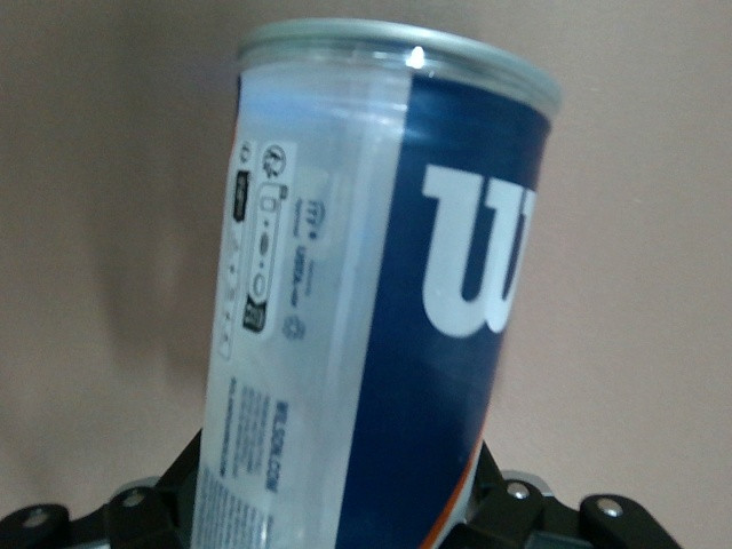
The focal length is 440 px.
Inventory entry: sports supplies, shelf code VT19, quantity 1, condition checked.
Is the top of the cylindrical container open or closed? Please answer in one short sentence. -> The top of the container appears to be closed.
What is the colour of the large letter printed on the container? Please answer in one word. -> White
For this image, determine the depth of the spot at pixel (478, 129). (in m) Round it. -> I'd estimate 0.08 m.
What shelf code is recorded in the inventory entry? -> Shelf code VT19
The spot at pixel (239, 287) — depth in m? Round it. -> Maybe 0.09 m.
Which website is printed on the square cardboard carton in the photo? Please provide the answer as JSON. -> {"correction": "The item is a cylindrical, partly clear container, not a square cardboard carton.", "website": "WILSON.COM"}
